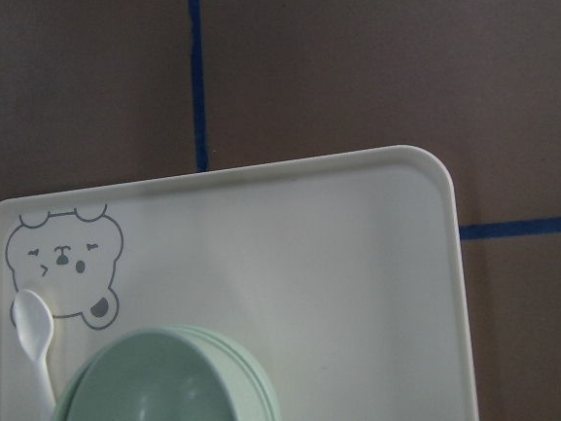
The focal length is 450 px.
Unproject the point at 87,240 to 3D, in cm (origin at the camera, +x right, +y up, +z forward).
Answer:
(-15.5, -2.4, 36.7)

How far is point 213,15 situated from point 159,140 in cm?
11.0

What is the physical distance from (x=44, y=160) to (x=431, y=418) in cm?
36.1

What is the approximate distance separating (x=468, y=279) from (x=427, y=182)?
0.229 feet

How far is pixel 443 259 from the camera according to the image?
11.68 inches

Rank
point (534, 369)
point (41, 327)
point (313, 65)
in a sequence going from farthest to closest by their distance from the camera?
point (41, 327), point (313, 65), point (534, 369)

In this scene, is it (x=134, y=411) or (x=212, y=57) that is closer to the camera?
(x=134, y=411)

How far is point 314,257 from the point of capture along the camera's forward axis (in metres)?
0.319

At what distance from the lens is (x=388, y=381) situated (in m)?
0.296

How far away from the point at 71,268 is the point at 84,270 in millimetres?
12

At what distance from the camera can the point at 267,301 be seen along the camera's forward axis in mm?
323

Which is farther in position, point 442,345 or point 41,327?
point 41,327

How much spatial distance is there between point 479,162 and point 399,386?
0.159 metres

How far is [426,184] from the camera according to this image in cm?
30.5

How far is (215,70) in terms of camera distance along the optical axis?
357mm

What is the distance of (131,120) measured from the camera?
0.371m

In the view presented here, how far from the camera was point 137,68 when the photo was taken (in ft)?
1.233

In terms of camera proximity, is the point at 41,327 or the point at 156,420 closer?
the point at 156,420

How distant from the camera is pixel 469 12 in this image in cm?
31.3

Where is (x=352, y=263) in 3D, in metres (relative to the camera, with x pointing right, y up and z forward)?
(0.050, -0.037, 0.311)

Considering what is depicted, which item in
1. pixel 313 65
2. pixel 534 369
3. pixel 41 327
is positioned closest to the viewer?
pixel 534 369

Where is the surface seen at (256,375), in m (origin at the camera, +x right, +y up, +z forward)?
(-0.014, -0.098, 0.267)

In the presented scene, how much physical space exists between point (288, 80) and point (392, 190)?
11.5 cm
